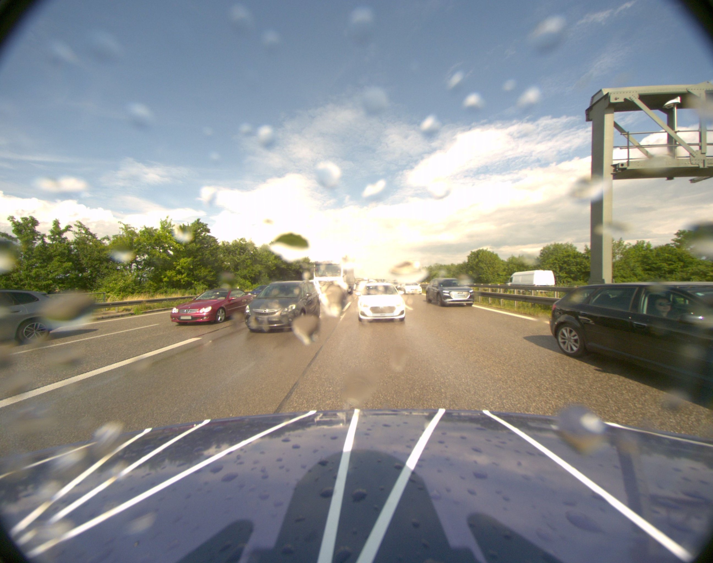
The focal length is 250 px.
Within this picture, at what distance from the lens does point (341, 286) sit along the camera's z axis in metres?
20.3

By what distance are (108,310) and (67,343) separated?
382 inches

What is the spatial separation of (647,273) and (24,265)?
203 ft

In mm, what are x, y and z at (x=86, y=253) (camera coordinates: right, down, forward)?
(-20743, -2371, 19116)

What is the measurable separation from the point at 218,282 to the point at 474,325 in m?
29.0

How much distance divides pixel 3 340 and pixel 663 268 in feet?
166

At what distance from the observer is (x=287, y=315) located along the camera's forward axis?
7789 millimetres

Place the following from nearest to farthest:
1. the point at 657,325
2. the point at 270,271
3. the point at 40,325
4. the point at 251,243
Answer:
the point at 657,325 → the point at 40,325 → the point at 251,243 → the point at 270,271

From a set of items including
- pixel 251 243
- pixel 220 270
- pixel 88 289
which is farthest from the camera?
pixel 251 243

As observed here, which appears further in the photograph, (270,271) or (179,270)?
(270,271)

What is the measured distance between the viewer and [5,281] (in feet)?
55.1

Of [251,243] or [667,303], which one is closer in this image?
[667,303]

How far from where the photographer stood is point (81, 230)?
23.0m

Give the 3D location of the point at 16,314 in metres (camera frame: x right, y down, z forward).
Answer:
(-9.39, 0.84, 6.90)

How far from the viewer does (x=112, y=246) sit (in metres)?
22.8

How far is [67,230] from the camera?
60.6ft

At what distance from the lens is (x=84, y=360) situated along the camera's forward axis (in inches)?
230

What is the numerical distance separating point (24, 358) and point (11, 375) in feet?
5.89

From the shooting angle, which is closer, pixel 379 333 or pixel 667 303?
pixel 667 303

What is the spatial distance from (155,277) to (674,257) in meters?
55.7

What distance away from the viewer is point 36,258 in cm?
1656

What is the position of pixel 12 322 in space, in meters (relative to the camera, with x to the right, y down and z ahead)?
(-9.33, 1.02, 6.76)

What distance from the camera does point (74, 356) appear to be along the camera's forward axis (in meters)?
6.22
